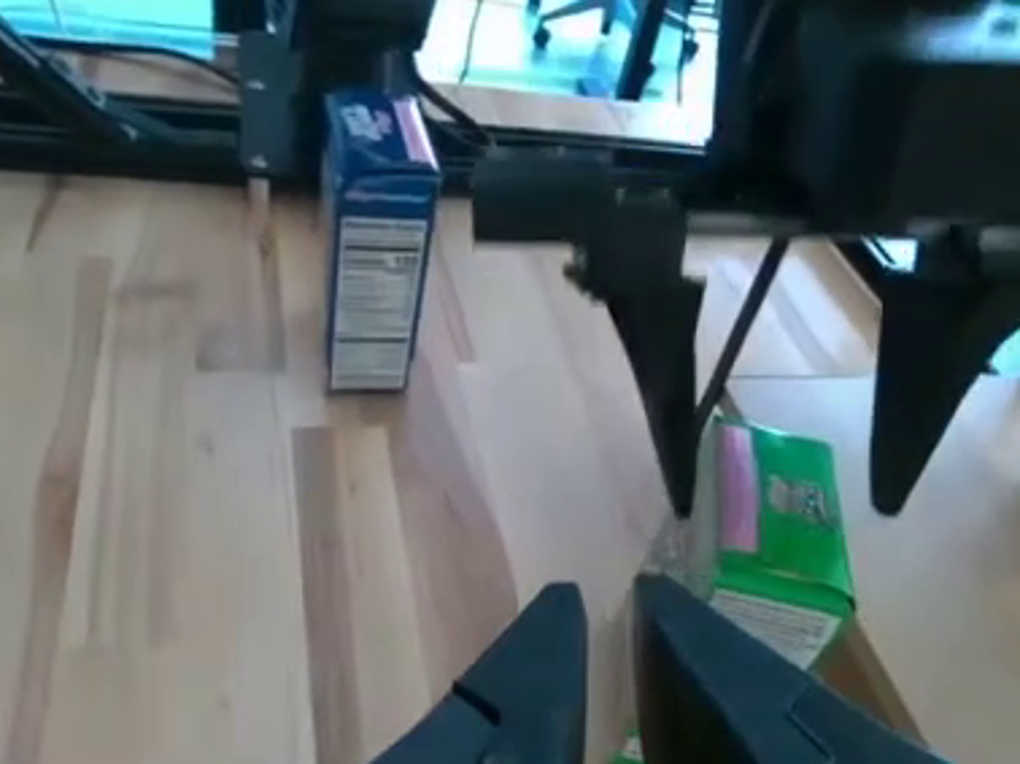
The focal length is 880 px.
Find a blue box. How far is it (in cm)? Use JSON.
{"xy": [376, 166], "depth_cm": 35.6}
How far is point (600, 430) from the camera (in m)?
0.457
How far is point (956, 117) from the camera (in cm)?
16.3
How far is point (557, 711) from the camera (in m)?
0.070
